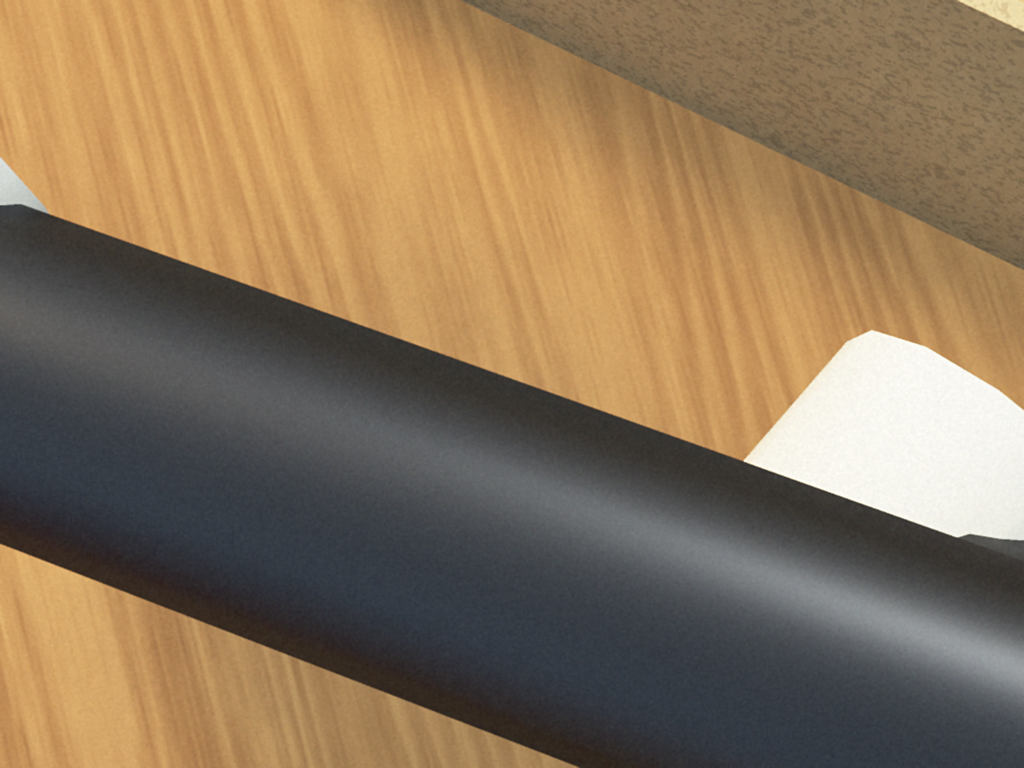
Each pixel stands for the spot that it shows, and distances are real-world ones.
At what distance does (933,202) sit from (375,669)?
0.333 metres

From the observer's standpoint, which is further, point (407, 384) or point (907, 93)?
point (907, 93)

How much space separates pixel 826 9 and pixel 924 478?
185mm

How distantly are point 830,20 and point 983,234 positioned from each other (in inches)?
4.84

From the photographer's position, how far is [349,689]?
95.7cm

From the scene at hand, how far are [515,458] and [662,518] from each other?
3.6 cm

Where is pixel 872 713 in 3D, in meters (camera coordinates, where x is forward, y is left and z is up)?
(0.664, -0.076, -0.069)

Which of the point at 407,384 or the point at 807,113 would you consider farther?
the point at 807,113

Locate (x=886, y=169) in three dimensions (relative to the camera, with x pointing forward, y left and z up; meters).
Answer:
(0.969, -0.115, 0.066)

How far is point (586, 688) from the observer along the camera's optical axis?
2.242 ft

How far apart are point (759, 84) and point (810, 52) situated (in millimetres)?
44

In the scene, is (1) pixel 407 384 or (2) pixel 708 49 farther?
(2) pixel 708 49

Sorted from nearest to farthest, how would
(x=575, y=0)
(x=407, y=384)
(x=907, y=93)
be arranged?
(x=407, y=384)
(x=907, y=93)
(x=575, y=0)

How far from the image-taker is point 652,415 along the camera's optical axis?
979mm

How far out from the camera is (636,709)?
26.81 inches

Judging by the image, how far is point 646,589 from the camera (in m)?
0.678

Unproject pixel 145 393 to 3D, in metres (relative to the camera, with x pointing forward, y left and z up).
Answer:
(0.708, 0.082, -0.002)

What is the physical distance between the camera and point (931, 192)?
0.968m

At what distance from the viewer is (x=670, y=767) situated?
0.686m

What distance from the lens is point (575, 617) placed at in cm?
68.1

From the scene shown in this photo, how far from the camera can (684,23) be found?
94.1 centimetres

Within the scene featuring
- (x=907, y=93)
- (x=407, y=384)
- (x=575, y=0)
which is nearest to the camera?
(x=407, y=384)

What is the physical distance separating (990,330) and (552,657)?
341 mm
